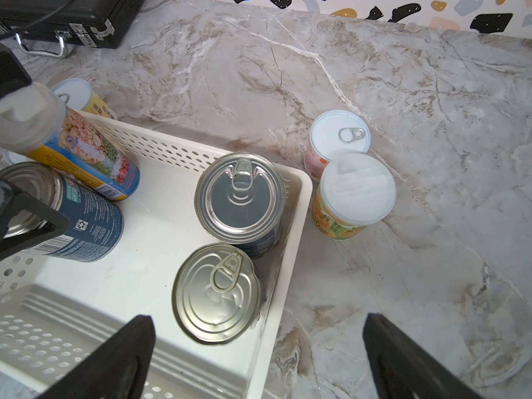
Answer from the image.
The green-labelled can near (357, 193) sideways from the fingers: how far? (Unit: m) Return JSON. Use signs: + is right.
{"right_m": 0.097}
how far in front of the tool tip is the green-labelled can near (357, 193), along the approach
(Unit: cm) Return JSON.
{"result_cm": 14.5}
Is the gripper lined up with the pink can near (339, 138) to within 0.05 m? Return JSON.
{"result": false}
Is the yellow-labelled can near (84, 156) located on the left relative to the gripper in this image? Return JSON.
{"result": true}
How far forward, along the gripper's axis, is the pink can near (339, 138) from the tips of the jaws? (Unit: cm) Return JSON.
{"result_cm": 22.3}
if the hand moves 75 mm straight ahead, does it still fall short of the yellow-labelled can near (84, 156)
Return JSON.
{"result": true}
